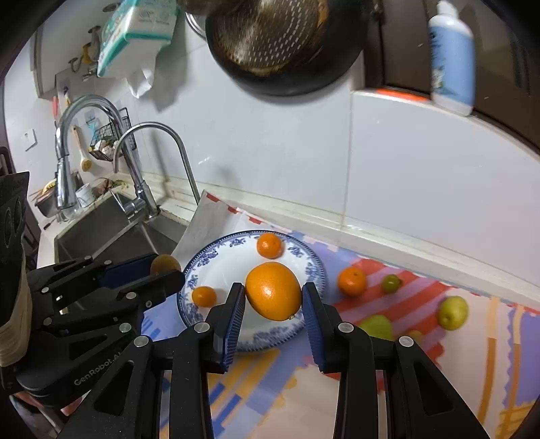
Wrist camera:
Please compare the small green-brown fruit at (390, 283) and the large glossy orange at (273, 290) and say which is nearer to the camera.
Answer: The large glossy orange
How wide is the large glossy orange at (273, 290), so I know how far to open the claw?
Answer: ~3.0 centimetres
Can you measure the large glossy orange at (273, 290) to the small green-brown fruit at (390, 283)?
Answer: ~22.3 centimetres
